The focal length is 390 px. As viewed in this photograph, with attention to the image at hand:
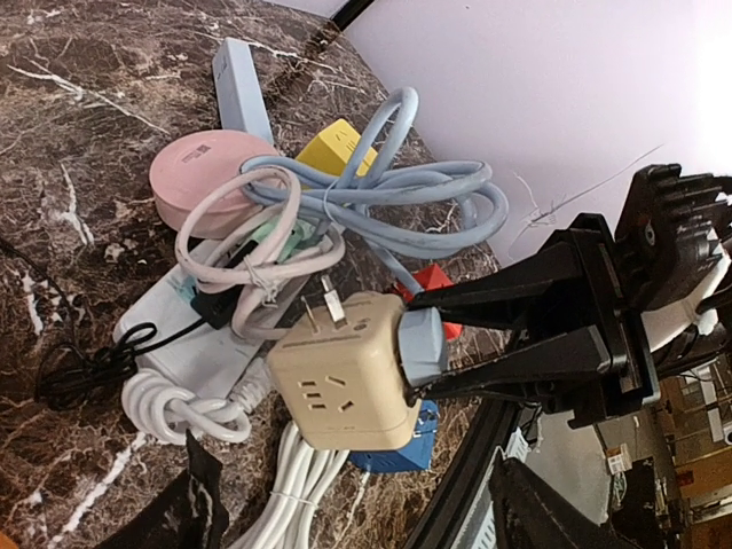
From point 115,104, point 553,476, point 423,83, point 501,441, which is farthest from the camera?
point 423,83

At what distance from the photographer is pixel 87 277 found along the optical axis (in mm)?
212

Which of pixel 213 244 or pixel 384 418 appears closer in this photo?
pixel 384 418

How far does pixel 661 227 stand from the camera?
0.097m

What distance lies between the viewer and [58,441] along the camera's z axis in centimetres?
16.0

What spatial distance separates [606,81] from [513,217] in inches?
13.16

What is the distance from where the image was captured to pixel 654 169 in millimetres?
97

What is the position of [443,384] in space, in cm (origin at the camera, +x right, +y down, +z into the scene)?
(3.3, 4.6, 16.0)

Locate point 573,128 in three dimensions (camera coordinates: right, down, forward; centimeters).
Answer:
(39.2, -27.3, 63.7)

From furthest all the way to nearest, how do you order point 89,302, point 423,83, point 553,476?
point 423,83, point 553,476, point 89,302

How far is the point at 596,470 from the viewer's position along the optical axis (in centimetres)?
70.3

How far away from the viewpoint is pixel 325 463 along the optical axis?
25.9 cm

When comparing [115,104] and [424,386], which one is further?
[115,104]

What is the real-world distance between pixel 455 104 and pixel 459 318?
0.667 m

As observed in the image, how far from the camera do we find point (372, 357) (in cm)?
15.6

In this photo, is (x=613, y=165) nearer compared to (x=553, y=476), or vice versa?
(x=553, y=476)

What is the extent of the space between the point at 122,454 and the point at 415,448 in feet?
0.666

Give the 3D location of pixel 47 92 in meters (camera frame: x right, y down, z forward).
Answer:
(-0.262, -0.152, 0.226)

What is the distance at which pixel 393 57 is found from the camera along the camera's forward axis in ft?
2.502

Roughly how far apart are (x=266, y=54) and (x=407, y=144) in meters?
0.288

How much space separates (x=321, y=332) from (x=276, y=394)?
5.25 inches

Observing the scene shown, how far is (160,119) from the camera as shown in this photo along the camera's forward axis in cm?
30.6

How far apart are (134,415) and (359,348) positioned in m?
0.124
